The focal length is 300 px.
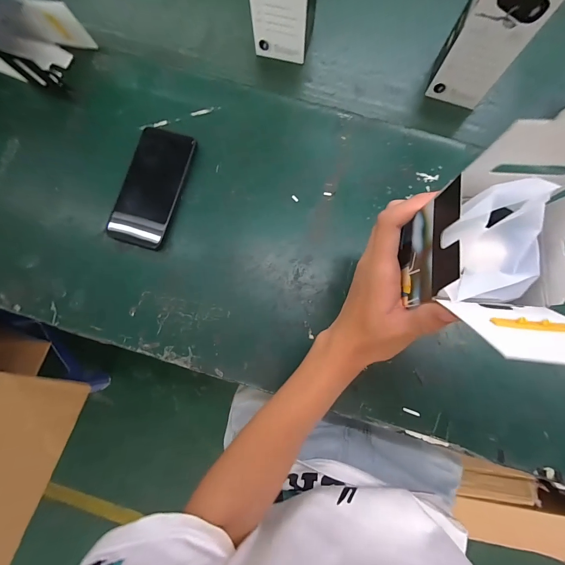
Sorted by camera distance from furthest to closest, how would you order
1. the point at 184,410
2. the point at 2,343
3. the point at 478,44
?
the point at 184,410 > the point at 2,343 > the point at 478,44

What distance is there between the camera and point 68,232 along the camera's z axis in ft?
1.339

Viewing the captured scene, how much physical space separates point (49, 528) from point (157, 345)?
37.93 inches

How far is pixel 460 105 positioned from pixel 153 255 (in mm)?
491

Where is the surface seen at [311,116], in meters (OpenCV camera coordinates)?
(0.041, -0.237, 0.431)

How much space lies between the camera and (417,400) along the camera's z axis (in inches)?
14.92

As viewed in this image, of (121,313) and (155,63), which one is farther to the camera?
(155,63)

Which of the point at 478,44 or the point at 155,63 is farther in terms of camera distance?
the point at 155,63

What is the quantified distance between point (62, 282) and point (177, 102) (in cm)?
30.1

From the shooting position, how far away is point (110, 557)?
26.1 cm

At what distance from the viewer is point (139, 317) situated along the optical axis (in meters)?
0.393

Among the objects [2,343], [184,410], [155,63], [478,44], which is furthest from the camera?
[184,410]

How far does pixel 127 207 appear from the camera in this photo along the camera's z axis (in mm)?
407

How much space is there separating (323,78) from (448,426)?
523mm

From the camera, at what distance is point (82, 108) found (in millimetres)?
448

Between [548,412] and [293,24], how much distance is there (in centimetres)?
59.9

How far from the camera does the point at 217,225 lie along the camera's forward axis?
415 mm

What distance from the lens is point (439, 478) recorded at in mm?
476

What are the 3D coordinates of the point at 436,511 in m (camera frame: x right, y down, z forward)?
(0.204, 0.304, 0.401)

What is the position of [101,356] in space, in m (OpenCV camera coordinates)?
(-0.639, 0.262, 1.068)

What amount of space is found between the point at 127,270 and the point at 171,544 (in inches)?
11.82

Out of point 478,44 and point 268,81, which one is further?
point 268,81

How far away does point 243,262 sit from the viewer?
1.337 ft
